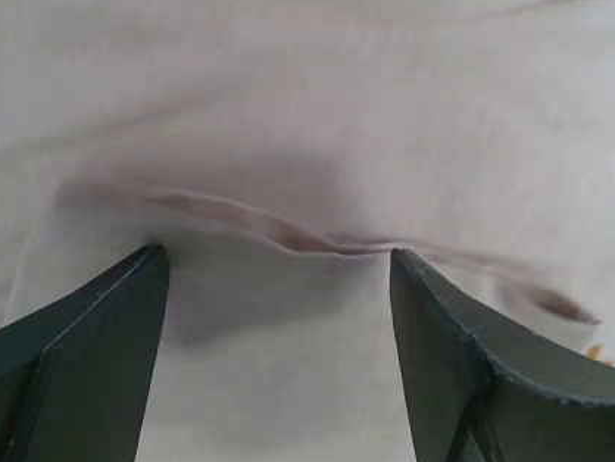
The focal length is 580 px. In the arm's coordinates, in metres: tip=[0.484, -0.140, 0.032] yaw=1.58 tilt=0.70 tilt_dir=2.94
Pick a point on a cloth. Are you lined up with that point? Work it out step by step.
Cloth: pixel (100, 13)
Where the gripper would land if lowered vertically: (269, 241)
Gap right in the picture ~ -0.042 m
Gap up in the picture ~ 0.062 m
Picture right, in the arm's axes = (cos(yaw), sin(yaw)) = (cos(1.58), sin(1.58)) = (-0.009, 1.000)
Picture up, in the arm's axes = (-sin(yaw), cos(yaw)) = (-1.000, -0.009)
Move = gap right * picture right + gap up * picture up = -0.042 * (-0.009, 1.000) + 0.062 * (-1.000, -0.009) = (-0.062, -0.043) m
New position = tip + move = (0.484, -0.140) + (-0.062, -0.043) = (0.422, -0.183) m
Length of the move = sqrt((-0.062)**2 + (-0.043)**2) = 0.075 m
Lined up (within 0.02 m)? 0.075 >= 0.02, so no
